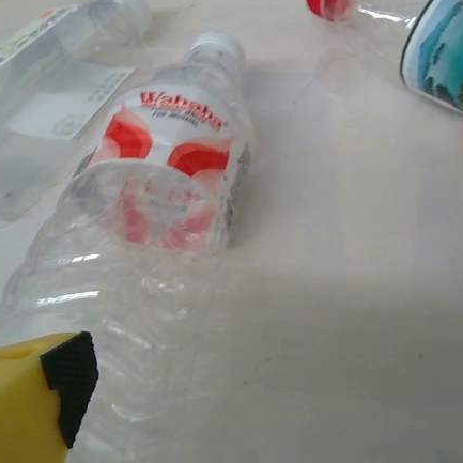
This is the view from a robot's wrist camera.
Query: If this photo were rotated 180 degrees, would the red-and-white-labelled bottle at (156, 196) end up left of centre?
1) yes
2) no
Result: 2
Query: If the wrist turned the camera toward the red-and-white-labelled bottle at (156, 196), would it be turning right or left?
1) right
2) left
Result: 2
